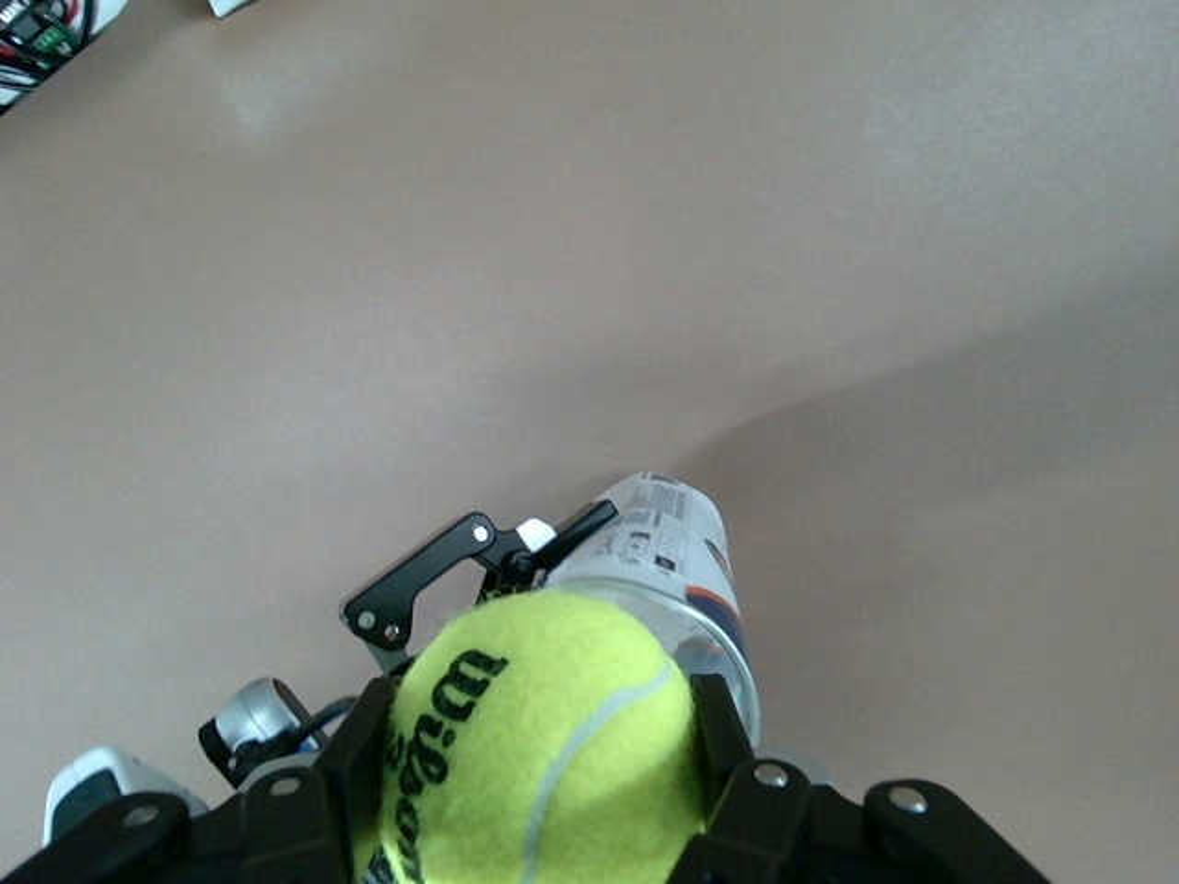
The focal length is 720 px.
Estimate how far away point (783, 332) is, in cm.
39.5
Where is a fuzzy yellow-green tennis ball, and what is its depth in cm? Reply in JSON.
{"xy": [542, 765], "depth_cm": 11.5}
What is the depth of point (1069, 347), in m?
0.358
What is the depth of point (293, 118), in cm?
43.7
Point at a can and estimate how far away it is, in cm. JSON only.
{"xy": [656, 560], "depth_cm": 22.9}
